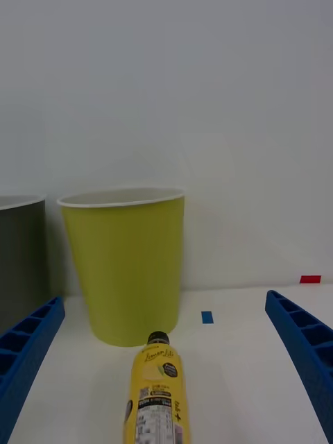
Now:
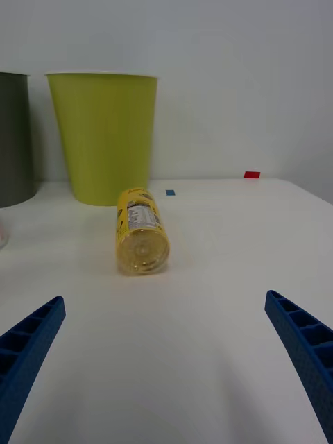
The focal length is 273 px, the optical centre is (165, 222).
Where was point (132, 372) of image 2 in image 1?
out of view
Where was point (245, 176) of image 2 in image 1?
[301, 281]
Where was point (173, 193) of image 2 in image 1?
[211, 319]
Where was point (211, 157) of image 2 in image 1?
[256, 262]
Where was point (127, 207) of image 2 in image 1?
[139, 404]
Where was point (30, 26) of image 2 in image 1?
[54, 148]
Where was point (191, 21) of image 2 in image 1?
[223, 124]
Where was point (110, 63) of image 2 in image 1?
[135, 174]
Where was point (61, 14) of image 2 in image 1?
[84, 134]
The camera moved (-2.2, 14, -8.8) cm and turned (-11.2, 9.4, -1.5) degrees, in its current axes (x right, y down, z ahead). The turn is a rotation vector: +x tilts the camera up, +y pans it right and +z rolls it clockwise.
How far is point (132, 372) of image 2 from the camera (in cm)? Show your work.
In image 1: out of view, so can't triangulate
Depth ≈ 21.8 cm
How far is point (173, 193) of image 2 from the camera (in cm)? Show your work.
In image 1: (211, 319)
Lens distortion: small
With the camera's turn undone = (211, 319) rotated by (11.2, -9.4, 1.5) degrees = (163, 262)
Parallax in y = 262 − 193 = 69 px
Pixels from centre = 262 − 222 = 40 px
Depth = (focal length × move down − pixels from centre × move ahead) ÷ parallax = (273 × 14 − 40 × (-8.8)) ÷ 69 = (3822 − (-352)) ÷ 69 = 4174 ÷ 69 = 60.5 cm
